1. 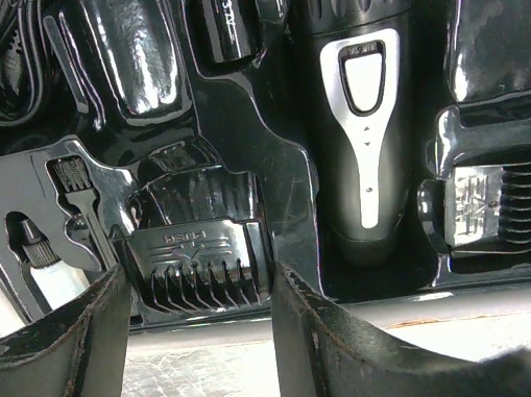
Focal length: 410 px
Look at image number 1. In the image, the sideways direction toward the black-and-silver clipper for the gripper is right.
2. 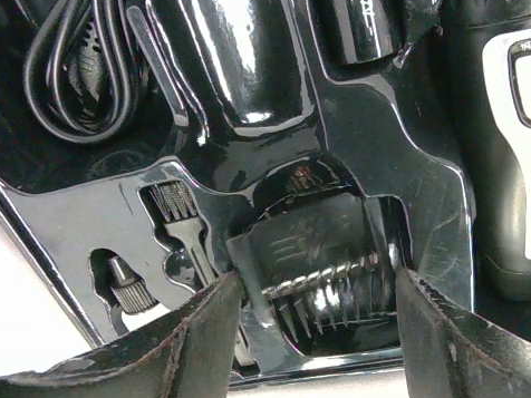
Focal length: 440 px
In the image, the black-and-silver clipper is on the right.
